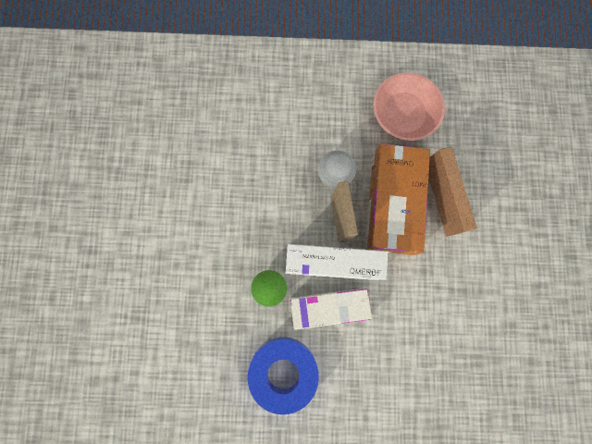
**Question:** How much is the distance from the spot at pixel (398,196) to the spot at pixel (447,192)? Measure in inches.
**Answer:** 2.0

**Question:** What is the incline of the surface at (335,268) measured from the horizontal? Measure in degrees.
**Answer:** 0

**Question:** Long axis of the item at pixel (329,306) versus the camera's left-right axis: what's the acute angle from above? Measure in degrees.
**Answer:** 7

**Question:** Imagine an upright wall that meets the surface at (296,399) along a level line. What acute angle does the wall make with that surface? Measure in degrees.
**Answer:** 90

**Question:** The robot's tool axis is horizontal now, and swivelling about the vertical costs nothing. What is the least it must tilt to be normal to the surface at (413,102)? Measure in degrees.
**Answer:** 89

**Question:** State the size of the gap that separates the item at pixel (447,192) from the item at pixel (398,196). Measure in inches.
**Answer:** 0.2

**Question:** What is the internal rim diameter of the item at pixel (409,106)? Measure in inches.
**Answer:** 2.9

